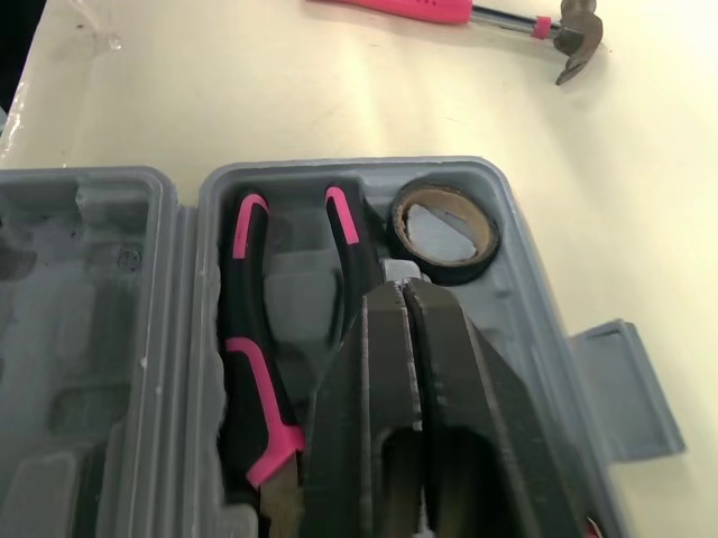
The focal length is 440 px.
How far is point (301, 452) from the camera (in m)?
0.12
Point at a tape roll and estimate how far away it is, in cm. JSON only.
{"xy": [434, 196], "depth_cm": 16.9}
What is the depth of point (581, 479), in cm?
12.8
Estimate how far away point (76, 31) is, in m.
0.22
